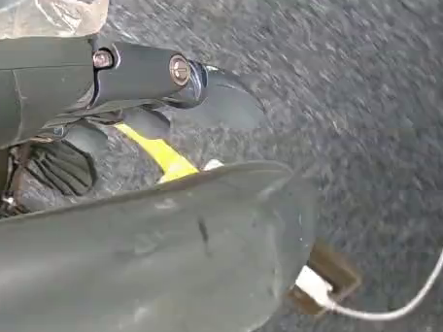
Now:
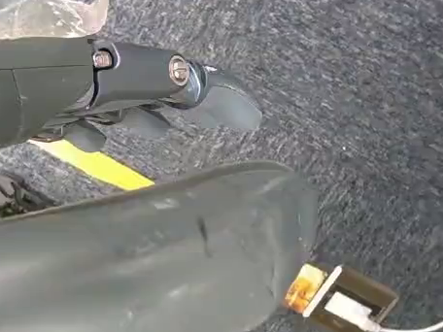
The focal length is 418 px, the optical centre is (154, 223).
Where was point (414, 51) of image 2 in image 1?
[426, 34]
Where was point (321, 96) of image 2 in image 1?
[321, 67]
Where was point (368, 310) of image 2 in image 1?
[329, 287]
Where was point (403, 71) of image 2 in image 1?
[411, 53]
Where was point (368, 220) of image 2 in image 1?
[345, 200]
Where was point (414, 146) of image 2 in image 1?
[406, 134]
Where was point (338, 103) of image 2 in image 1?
[335, 79]
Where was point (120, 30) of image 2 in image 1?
out of view
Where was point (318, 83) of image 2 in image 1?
[320, 53]
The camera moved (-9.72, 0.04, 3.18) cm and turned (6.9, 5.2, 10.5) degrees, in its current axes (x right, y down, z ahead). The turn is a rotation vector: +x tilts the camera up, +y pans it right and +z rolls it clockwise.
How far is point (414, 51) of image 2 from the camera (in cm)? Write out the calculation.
Match in image 1: (426, 34)
Lens distortion: too large to triangulate
Depth ≈ 56.6 cm
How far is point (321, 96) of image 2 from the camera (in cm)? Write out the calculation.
Match in image 1: (321, 67)
Lens distortion: small
Without the rotation = (321, 67) rotated by (-6.9, -5.2, -10.5) degrees = (249, 103)
Disparity in x = 249 - 321 = -72 px
Pixels from centre = 249 - 154 = 95 px
Depth = (focal length * move right - pixels from centre * move ahead) / disparity = (418 * (-9.72) - 95 * 3.18) / (-72) = (-4062.96 - 302.1) / (-72) = -4365.06 / (-72) = 60.6 cm
